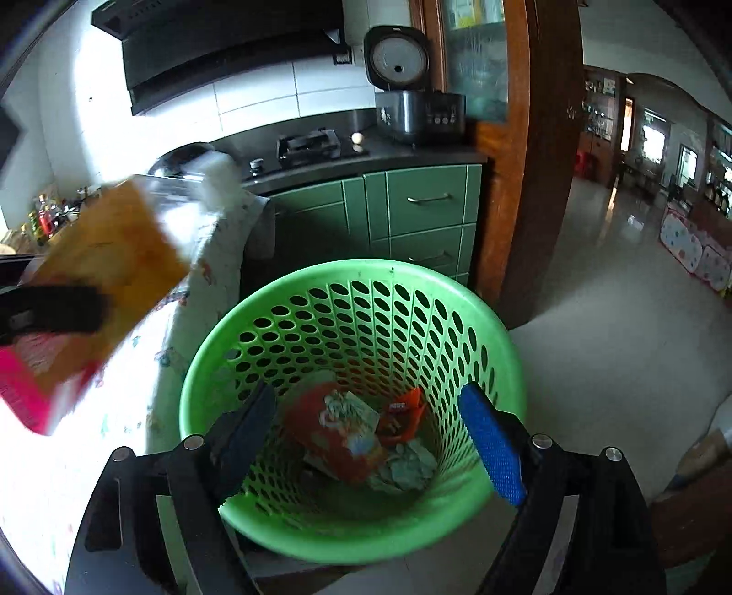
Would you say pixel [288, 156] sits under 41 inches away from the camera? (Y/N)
Y
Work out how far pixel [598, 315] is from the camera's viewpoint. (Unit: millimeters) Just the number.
1167
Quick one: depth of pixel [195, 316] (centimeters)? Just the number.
26.7
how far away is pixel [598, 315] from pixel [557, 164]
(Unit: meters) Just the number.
0.994
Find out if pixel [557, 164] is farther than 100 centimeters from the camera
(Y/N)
N
